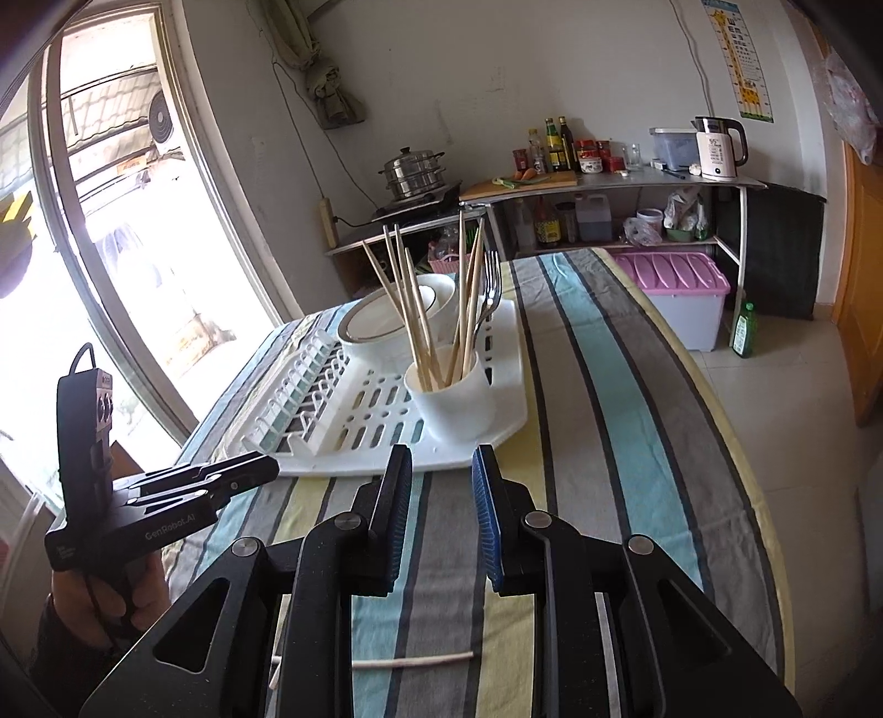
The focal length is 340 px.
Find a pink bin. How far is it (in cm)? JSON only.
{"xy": [685, 285], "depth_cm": 100.6}
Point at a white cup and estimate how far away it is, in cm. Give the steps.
Position in the image: (458, 412)
Opposite edges: (416, 406), (491, 392)
Apparent span = sqrt((491 - 416)^2 + (406 - 392)^2) = 76 px
True span: about 6.5 cm
Depth = focal length * true span / apparent span = 340 * 6.5 / 76 = 29.1 cm
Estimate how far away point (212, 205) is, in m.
1.01
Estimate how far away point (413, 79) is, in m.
1.18
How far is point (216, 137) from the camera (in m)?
0.84
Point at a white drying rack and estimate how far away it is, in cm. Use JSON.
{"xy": [326, 417], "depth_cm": 37.4}
